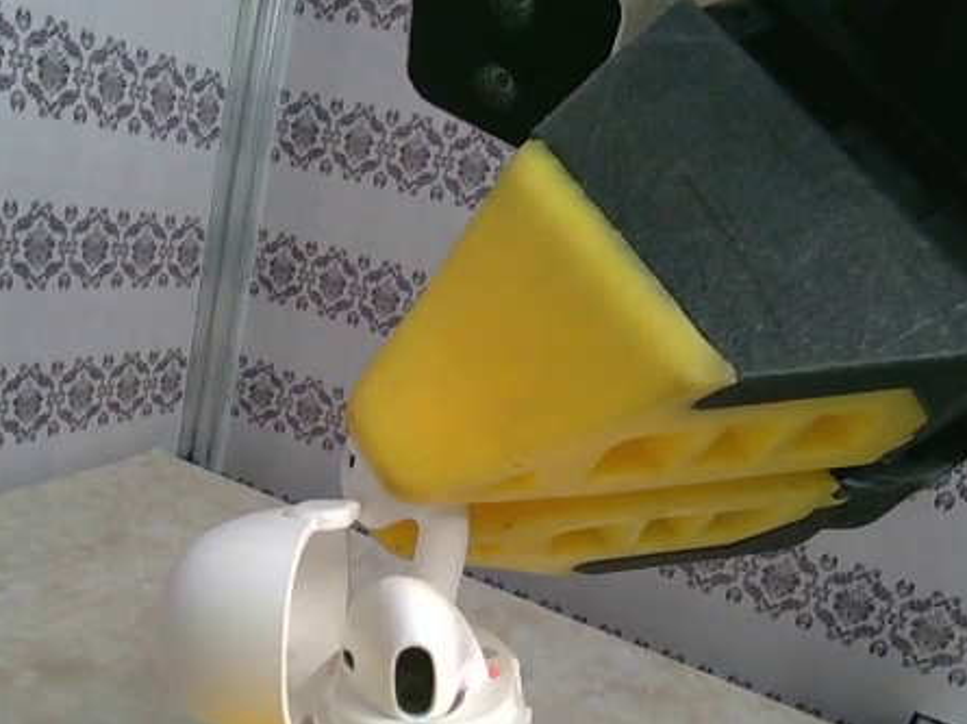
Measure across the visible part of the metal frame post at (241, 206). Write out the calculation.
True span ≈ 5.2 cm
Edge pixels: (210, 202), (262, 209)
Span in pixels = √((262 - 210)² + (209 - 202)²) = 52 px
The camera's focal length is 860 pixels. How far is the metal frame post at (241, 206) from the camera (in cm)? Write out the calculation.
Distance = focal length · true span / span in pixels = 860 · 5.2 / 52 = 86.0 cm
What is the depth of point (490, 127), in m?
0.172
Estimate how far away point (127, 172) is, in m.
0.743
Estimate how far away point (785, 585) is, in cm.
71.7
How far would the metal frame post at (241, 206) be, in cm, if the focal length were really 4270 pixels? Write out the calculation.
Distance = focal length · true span / span in pixels = 4270 · 5.2 / 52 = 427.0 cm
